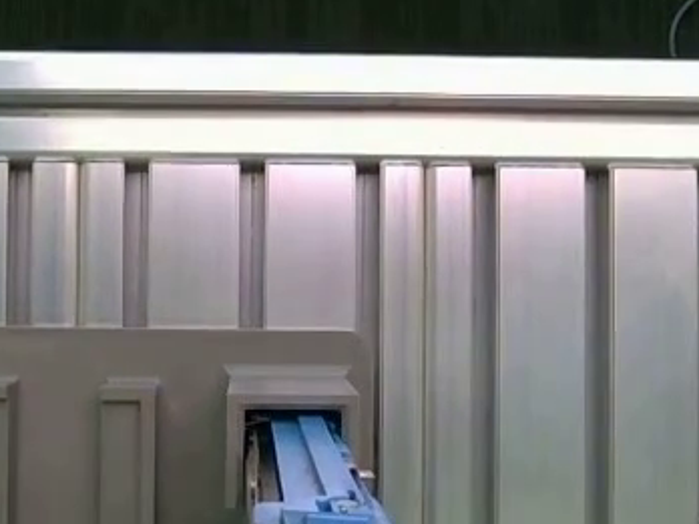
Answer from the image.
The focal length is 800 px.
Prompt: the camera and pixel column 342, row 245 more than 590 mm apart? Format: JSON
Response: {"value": false}

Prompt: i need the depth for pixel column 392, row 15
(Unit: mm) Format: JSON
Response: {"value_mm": 1093}

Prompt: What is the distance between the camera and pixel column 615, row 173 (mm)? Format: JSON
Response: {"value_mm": 285}

